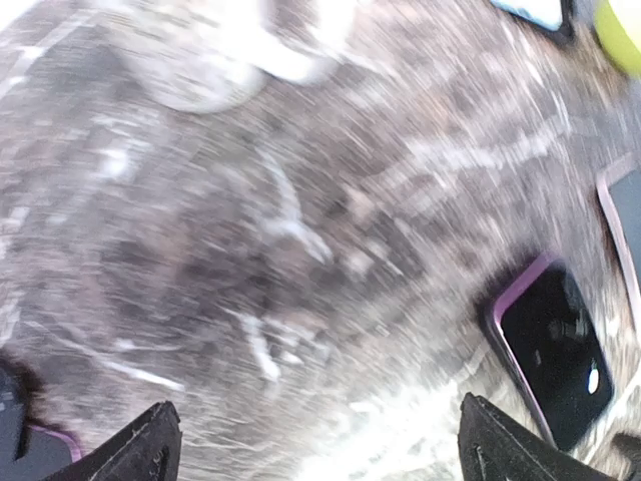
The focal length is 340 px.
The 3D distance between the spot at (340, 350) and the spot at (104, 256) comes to 149 millimetres.
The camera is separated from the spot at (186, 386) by 175 millimetres.
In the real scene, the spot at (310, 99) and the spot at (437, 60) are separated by 102 millimetres, point to point.
